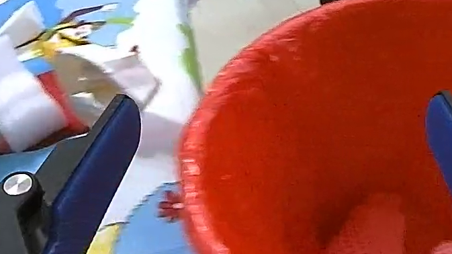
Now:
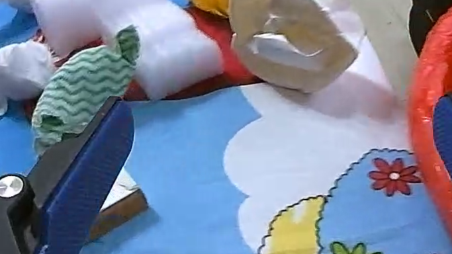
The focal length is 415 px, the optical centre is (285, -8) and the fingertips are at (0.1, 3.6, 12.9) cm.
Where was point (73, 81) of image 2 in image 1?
out of view
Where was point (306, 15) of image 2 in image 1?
[100, 77]
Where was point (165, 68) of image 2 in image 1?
[21, 127]
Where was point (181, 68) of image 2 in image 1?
[31, 125]
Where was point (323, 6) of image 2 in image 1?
[108, 68]
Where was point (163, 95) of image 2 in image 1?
[24, 147]
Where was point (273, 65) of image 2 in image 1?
[96, 117]
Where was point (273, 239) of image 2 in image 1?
out of view
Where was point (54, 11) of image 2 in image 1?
out of view
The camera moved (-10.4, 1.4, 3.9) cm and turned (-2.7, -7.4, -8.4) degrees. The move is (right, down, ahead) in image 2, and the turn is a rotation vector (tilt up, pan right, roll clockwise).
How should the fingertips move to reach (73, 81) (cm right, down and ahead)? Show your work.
In image 1: out of view, so can't triangulate
Depth by eye ≈ 21.0 cm
Right of the camera ≈ -12.1 cm
Down from the camera ≈ 5.1 cm
From the fingertips = (right, down, depth) − fingertips = (-12.1, 5.1, 21.0) − (0.1, 3.6, 12.9) = (-12.2, 1.5, 8.1) cm
Would the fingertips close on that exact spot? no
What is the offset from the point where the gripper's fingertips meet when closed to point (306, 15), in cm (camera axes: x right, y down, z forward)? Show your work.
In image 1: (100, 77)
Lens distortion: too large to triangulate
Depth by eye ≈ 22.1 cm
Right of the camera = (x − centre x) × depth / focal length = (306 − 285) × 22.1 / 415 = 1.1 cm
Down from the camera = (y − centre y) × depth / focal length = (15 − (-8)) × 22.1 / 415 = 1.2 cm
From the fingertips = (right, down, depth) − fingertips = (1.1, 1.2, 22.1) − (0.1, 3.6, 12.9) = (1.0, -2.4, 9.2) cm
Would the fingertips close on that exact spot? no
